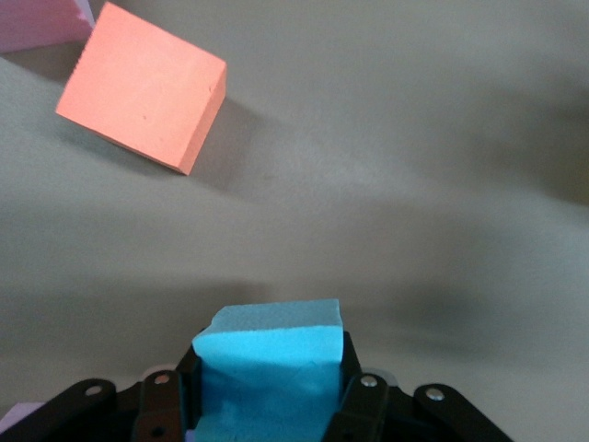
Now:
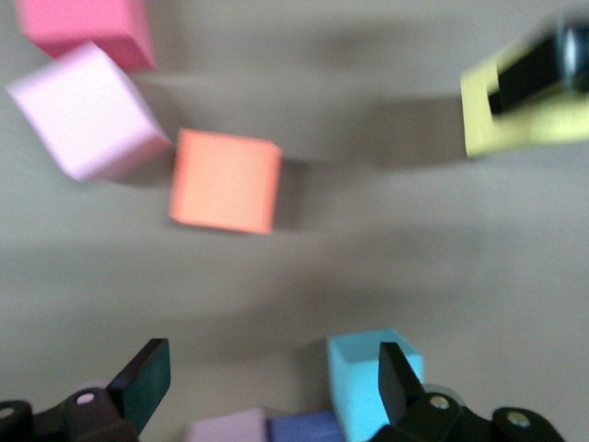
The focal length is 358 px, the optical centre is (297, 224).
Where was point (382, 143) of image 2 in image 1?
[356, 124]
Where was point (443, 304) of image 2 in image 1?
[372, 332]
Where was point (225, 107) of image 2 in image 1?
[181, 13]
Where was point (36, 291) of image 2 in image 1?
out of view
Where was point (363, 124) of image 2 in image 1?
[341, 95]
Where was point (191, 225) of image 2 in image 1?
[92, 143]
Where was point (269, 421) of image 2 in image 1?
hidden
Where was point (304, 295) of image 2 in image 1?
[211, 274]
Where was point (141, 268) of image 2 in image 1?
[2, 176]
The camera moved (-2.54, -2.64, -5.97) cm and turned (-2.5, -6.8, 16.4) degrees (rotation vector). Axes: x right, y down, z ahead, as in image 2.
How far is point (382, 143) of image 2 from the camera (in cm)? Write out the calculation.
Same point in image 1: (356, 124)
Lens distortion: small
With the camera's turn undone = (356, 124) rotated by (2.5, 6.8, -16.4) degrees = (367, 85)
Shift in y = 85 − 143 = -58 px
Pixels from centre = 85 − 224 = -139 px
Depth = (focal length × move down − pixels from centre × move ahead) / shift = (358 × (-2.64) − (-139) × (-5.97)) / (-58) = (-945.12 − 829.83) / (-58) = -1774.95 / (-58) = 30.6 cm
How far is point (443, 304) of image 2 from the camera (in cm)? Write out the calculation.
Same point in image 1: (372, 332)
Lens distortion: small
With the camera's turn undone = (372, 332) rotated by (2.5, 6.8, -16.4) degrees = (442, 287)
Shift in y = 287 − 304 = -17 px
Pixels from centre = 287 − 224 = 63 px
Depth = (focal length × move down − pixels from centre × move ahead) / shift = (358 × (-2.64) − 63 × (-5.97)) / (-17) = (-945.12 − (-376.11)) / (-17) = -569.01 / (-17) = 33.5 cm
